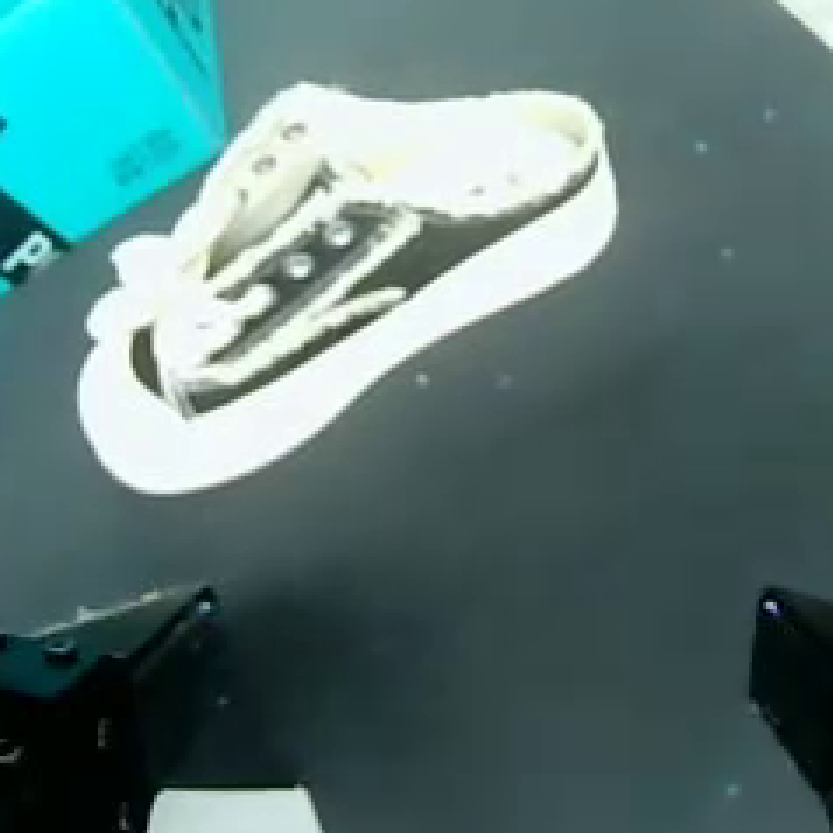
If a finger tracing straight across the picture must touch the shoebox near (x=36, y=96) before the shoe near (x=358, y=229), does it start from the left or right? left
To drag a cursor across this photo from the shoe near (x=358, y=229) to the shoebox near (x=36, y=96), which way would you move the mouse, left or right? left
